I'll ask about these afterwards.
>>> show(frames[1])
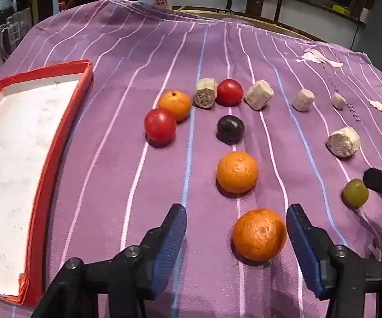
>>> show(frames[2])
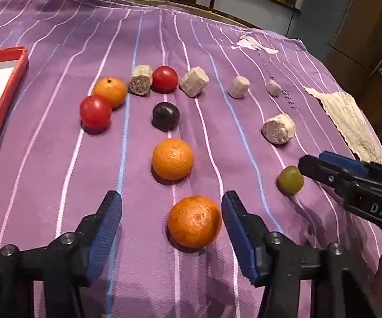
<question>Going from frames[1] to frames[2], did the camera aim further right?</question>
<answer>yes</answer>
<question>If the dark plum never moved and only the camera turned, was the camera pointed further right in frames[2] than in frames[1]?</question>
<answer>yes</answer>
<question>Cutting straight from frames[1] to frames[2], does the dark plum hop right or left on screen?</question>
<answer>left</answer>
